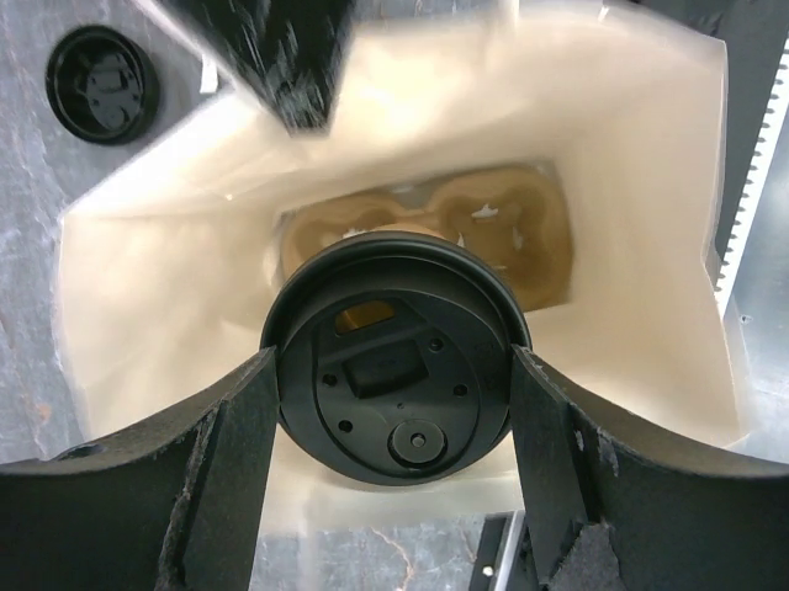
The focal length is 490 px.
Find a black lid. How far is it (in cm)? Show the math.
Position in the image: (102, 83)
Endpoints: (58, 43), (144, 129)
Size in pixels = sqrt((144 - 58)**2 + (129 - 43)**2) = 122 px
Real size ~ 9.1 cm
Depth = focal length * real size / size in pixels = 490 * 9.1 / 122 = 36.5 cm
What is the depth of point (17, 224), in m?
0.437
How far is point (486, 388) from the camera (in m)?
0.146
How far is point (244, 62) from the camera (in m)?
0.128
